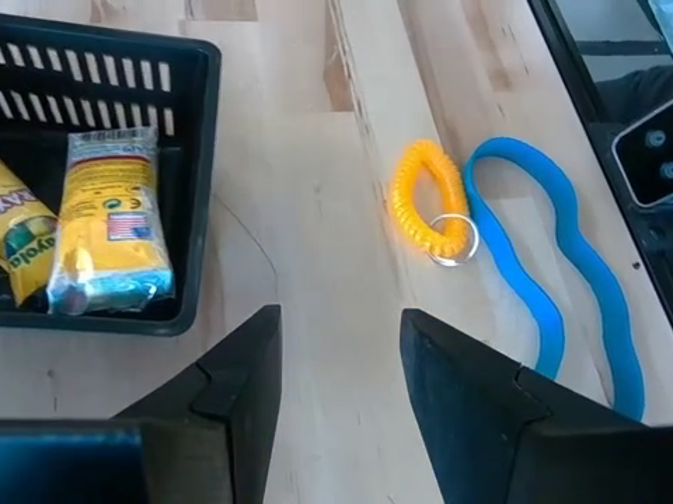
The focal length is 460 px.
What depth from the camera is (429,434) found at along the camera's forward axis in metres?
0.09

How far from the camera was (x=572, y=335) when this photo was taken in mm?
223

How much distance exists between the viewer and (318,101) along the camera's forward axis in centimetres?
24.0

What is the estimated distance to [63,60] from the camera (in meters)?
0.17

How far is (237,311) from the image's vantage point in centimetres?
18.9

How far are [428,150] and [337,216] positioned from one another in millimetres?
60

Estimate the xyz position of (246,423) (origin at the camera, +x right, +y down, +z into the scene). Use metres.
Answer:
(-0.014, 0.026, 0.067)

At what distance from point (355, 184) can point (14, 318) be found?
15.5 centimetres

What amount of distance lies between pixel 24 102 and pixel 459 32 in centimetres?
24.1

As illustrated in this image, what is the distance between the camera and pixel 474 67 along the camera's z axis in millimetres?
276

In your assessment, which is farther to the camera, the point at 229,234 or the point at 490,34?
the point at 490,34

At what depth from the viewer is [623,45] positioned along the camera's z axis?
1752 mm

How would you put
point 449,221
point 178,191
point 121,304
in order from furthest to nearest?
1. point 449,221
2. point 178,191
3. point 121,304

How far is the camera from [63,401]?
0.16 metres

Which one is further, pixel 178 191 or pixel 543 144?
pixel 543 144

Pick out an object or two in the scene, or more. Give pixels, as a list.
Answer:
- black basket (45, 303)
- orange ring (431, 210)

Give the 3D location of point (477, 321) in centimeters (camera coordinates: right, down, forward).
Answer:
(6.4, 3.2, 21.4)

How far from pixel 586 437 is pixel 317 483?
144 mm
